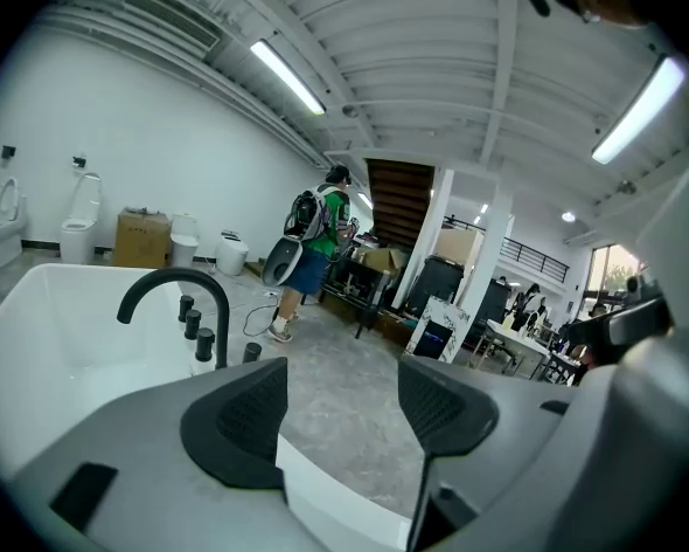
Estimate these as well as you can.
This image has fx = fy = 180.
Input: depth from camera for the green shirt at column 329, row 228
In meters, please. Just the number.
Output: 1.45
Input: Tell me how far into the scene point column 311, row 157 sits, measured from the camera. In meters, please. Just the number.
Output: 3.28
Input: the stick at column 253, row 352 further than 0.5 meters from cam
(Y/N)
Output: N.
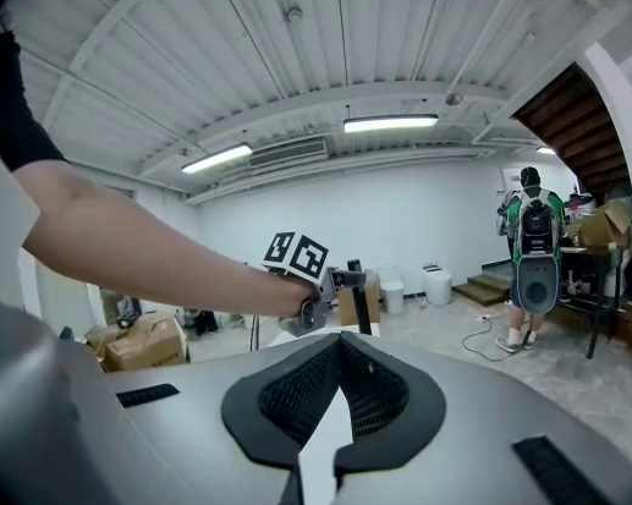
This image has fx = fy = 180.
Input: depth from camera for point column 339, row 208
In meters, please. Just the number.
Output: 3.27
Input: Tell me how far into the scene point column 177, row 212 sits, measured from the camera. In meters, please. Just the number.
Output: 3.35
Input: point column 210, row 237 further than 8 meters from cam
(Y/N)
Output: N.
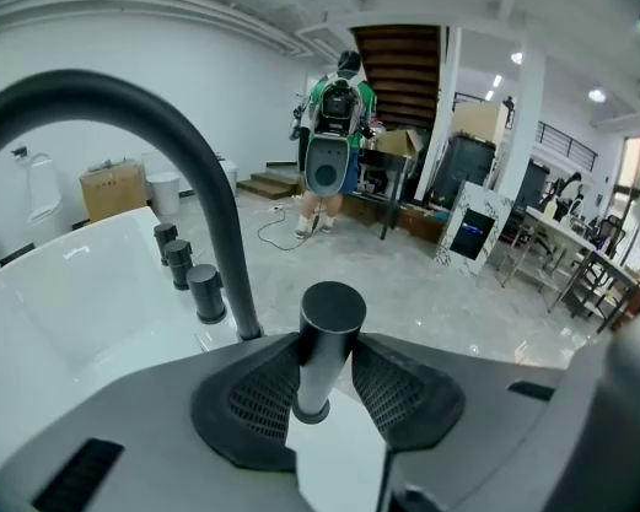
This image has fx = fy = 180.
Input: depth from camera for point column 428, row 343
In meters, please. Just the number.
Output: 0.90
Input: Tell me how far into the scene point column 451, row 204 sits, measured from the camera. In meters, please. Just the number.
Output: 1.91
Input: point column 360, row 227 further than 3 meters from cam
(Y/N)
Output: N.
